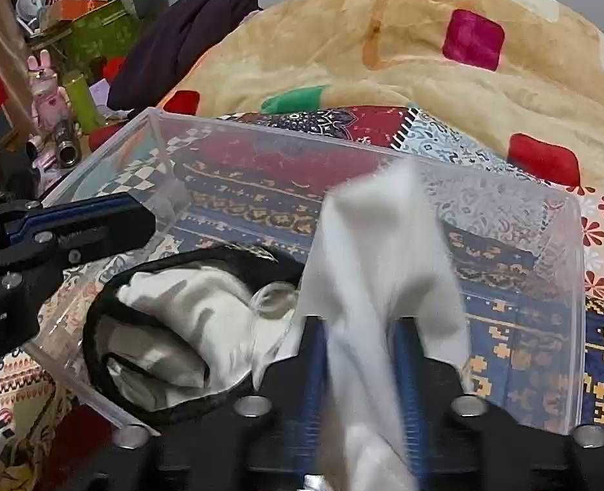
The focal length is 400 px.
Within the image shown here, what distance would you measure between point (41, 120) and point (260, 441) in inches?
46.93

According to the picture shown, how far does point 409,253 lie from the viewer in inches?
4.72

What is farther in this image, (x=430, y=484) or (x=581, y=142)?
(x=581, y=142)

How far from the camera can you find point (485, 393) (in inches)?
6.61

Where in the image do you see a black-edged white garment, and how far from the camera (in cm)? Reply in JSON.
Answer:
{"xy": [180, 323], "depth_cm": 18.4}

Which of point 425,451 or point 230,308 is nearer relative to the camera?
point 425,451

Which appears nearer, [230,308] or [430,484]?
[430,484]

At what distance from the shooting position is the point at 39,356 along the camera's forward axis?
12.4 centimetres

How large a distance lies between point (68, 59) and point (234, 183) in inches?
60.06

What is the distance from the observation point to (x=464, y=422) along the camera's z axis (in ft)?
0.230

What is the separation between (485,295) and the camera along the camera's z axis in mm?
206

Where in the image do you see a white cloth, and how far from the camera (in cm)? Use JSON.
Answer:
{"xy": [374, 297], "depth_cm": 11.4}

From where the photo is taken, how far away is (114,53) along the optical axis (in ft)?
4.461

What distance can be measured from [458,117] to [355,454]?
40.8 cm

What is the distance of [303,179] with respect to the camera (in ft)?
0.727

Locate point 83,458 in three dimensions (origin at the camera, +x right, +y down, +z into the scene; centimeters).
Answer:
(-11.8, 11.0, 16.5)

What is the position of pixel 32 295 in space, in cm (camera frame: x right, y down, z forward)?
(-7.7, 1.5, 9.5)

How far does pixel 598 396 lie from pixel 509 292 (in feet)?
0.262

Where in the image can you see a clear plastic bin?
(568,310)

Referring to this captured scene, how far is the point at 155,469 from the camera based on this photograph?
68 mm
